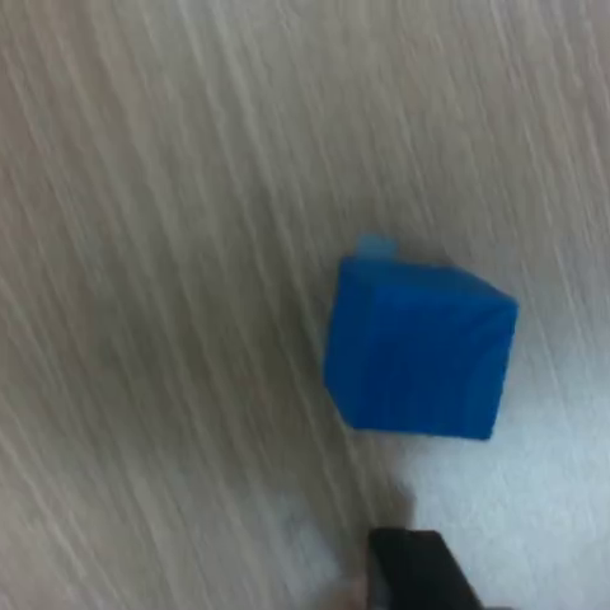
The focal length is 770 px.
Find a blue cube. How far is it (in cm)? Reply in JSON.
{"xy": [422, 333], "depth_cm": 12.7}
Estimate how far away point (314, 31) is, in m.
0.140
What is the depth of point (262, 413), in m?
0.157
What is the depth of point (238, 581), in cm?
16.7
